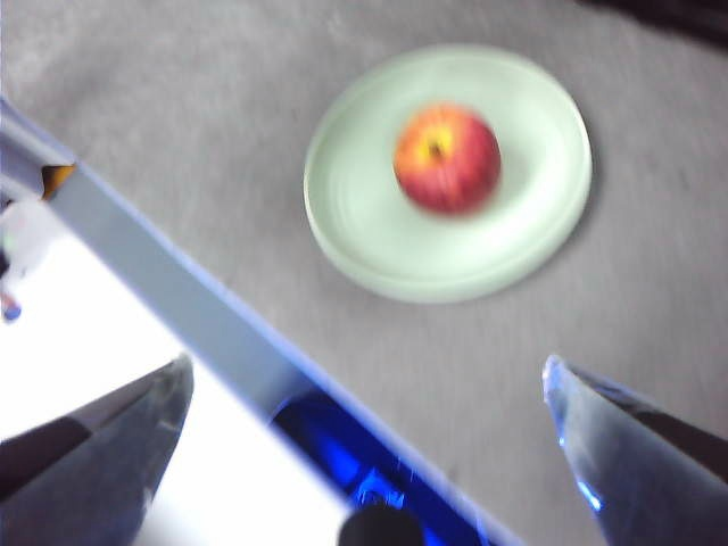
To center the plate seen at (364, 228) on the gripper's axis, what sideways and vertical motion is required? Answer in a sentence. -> It's 0.01 metres left and 0.04 metres down in the gripper's frame.
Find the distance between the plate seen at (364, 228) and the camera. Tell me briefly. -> About 0.39 metres from the camera.
